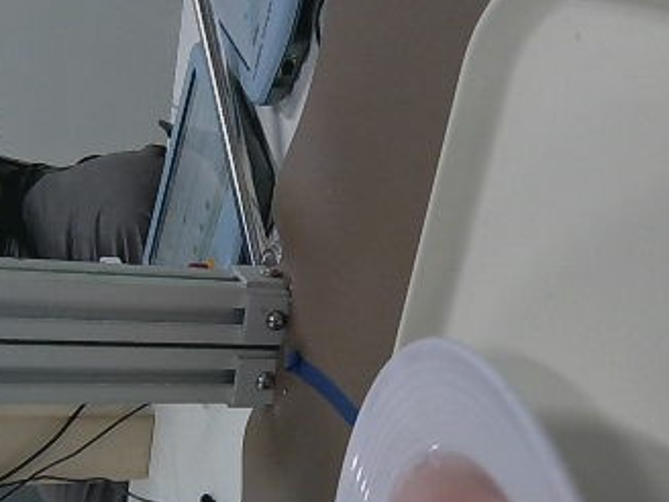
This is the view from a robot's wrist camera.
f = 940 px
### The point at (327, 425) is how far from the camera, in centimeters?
41.5

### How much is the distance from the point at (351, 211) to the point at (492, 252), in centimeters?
11.0

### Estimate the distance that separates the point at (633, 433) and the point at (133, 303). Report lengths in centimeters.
25.5

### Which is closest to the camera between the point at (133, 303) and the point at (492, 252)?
point at (492, 252)

